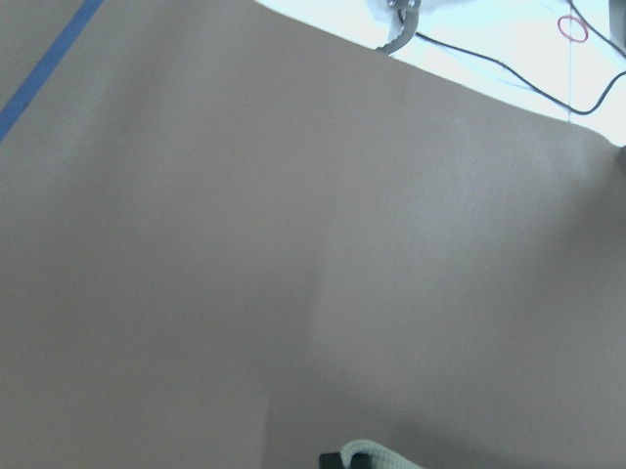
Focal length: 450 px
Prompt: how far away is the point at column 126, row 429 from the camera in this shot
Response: 0.192 metres

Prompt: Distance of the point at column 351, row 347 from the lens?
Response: 0.227 metres

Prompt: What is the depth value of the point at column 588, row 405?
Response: 0.243 metres

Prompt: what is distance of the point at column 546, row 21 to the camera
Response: 0.552 metres

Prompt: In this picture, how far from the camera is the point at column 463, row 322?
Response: 0.246 metres

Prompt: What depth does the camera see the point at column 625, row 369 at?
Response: 0.257 metres

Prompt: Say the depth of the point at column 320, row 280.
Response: 0.237 metres

